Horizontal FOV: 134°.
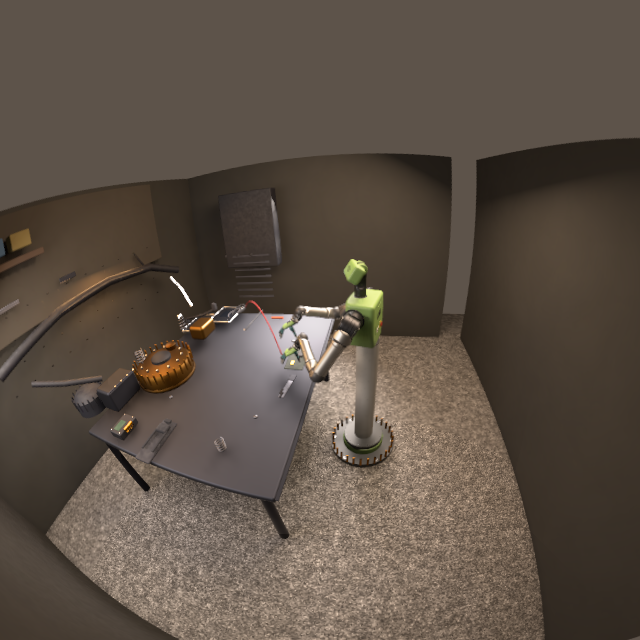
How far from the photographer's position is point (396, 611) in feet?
2.916

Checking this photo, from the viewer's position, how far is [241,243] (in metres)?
3.187

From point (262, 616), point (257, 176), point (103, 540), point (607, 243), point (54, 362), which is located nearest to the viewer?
point (607, 243)

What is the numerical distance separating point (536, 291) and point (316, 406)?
2.229 metres

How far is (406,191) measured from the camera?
9.353 ft

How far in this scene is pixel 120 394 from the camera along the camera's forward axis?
152.2cm

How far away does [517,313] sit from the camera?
192.3 centimetres

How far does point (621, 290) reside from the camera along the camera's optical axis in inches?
29.10

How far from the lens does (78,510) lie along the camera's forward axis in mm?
1292

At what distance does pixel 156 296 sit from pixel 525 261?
3805 mm

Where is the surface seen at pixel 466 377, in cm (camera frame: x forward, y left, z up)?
(278.4, -167.9, -65.9)

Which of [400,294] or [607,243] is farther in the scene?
[400,294]

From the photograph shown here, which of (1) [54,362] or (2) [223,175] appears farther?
(2) [223,175]

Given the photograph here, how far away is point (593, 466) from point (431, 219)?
2939 millimetres

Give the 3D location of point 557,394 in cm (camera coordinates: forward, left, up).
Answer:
(126.7, -155.3, -48.7)

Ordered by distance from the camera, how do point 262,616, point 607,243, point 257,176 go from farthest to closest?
point 257,176 → point 262,616 → point 607,243

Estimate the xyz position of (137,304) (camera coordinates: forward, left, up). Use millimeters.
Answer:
(2567, 2022, 172)

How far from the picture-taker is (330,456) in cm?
206.9

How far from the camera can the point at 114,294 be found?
222.6cm

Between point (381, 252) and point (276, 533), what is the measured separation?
309.1cm

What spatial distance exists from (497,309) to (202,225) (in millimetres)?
3826

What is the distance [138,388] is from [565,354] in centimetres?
297.5

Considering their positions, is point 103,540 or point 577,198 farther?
point 103,540
